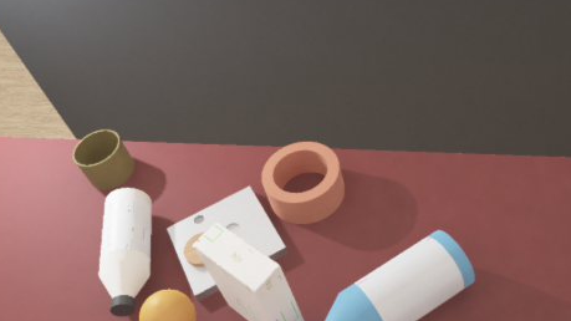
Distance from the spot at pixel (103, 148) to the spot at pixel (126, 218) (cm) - 21.0 cm
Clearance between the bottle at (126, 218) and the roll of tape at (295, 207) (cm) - 16.7 cm
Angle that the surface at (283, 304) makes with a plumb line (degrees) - 0°
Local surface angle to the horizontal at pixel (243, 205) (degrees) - 0°
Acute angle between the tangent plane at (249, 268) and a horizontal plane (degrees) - 0°
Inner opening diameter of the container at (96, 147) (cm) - 7.1 cm
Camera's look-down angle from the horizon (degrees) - 46°
